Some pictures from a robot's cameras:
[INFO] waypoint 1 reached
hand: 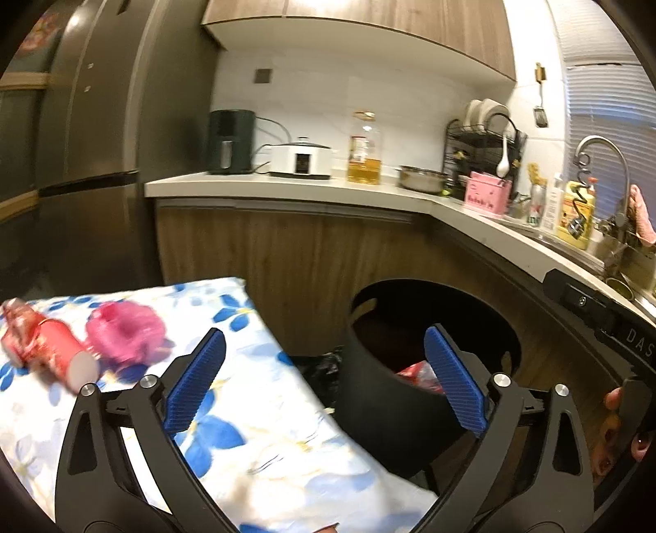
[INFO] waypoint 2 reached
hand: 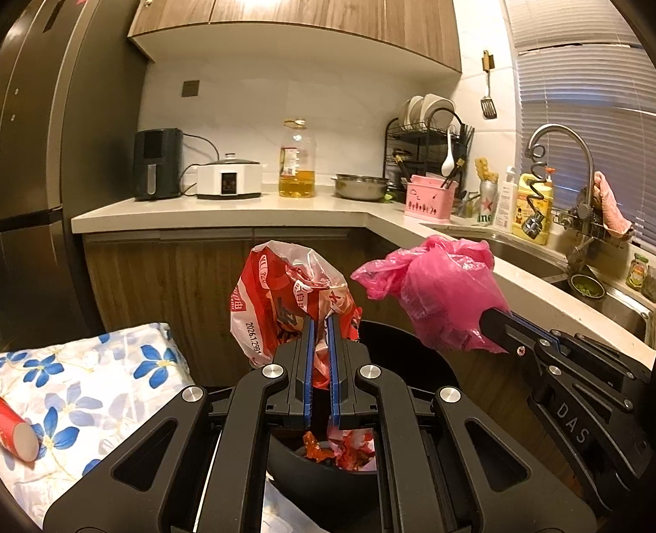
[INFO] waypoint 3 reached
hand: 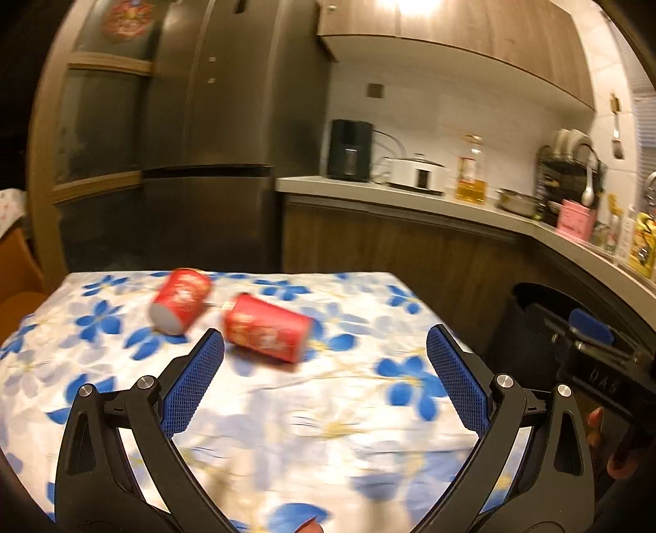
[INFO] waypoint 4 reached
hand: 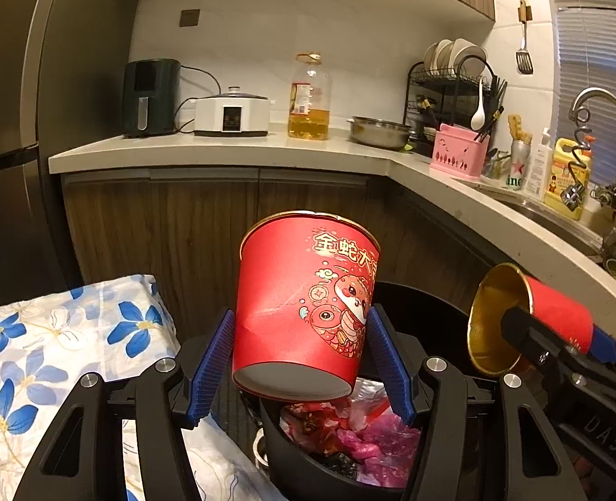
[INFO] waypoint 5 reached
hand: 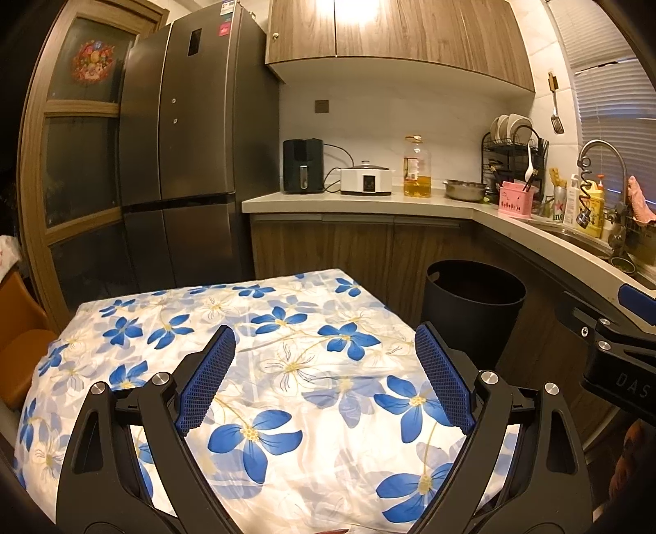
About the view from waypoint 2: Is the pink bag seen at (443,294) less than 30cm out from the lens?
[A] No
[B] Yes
[B] Yes

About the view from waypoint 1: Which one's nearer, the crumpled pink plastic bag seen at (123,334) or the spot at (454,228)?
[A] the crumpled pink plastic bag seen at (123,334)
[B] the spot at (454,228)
[A] the crumpled pink plastic bag seen at (123,334)

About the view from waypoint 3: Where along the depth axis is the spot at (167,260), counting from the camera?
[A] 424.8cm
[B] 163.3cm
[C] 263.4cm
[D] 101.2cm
[D] 101.2cm

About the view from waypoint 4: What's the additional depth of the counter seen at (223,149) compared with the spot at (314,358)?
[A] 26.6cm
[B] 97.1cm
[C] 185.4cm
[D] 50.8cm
[D] 50.8cm

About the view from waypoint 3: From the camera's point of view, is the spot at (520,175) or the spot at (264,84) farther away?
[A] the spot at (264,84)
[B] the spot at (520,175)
[B] the spot at (520,175)

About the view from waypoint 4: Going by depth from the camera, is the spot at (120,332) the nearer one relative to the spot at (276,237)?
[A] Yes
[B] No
[B] No

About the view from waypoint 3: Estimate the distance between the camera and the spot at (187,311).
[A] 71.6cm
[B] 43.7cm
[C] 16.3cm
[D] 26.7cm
[D] 26.7cm

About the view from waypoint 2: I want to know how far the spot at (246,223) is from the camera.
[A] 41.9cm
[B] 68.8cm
[B] 68.8cm

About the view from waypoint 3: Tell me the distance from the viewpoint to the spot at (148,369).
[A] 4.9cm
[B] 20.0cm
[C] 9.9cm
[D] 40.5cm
[B] 20.0cm

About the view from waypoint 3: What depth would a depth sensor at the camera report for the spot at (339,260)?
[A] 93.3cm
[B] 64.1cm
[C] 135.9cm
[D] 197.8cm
[A] 93.3cm

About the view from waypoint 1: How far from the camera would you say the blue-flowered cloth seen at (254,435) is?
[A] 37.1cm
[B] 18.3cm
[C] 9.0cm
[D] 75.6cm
[B] 18.3cm

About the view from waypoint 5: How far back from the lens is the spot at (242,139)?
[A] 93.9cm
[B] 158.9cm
[A] 93.9cm

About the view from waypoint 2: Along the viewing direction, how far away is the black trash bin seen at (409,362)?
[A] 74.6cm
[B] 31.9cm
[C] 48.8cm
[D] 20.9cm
[B] 31.9cm

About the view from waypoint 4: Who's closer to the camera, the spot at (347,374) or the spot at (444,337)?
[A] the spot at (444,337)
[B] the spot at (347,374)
[B] the spot at (347,374)

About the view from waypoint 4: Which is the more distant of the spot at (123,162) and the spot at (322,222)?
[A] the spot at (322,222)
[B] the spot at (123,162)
[B] the spot at (123,162)

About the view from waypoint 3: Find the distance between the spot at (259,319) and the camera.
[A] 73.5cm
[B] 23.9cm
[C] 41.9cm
[B] 23.9cm

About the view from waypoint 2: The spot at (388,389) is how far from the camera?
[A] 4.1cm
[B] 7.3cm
[B] 7.3cm

